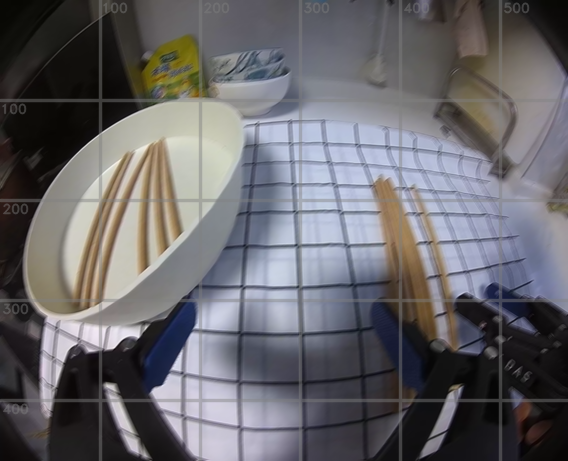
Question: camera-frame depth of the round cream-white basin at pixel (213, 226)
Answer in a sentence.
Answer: Looking through the camera, the round cream-white basin at pixel (213, 226) is about 13.3 centimeters away.

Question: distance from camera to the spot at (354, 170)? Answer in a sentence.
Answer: Measured from the camera, the spot at (354, 170) is 25.0 centimeters away.

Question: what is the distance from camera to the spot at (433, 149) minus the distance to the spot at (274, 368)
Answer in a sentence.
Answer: The spot at (433, 149) is more remote from the camera than the spot at (274, 368) by 11.7 centimeters.

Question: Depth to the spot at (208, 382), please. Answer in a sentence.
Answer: The z-distance from the camera to the spot at (208, 382) is 13.2 centimeters.

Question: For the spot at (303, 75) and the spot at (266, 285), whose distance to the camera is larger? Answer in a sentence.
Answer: Measured from the camera, the farther of the spot at (303, 75) and the spot at (266, 285) is the spot at (303, 75).

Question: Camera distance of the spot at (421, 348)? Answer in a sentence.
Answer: The camera sees the spot at (421, 348) at a depth of 6.2 centimeters.

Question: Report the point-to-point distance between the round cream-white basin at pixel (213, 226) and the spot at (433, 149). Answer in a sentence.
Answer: The straight-line distance between the round cream-white basin at pixel (213, 226) and the spot at (433, 149) is 33.0 centimeters.

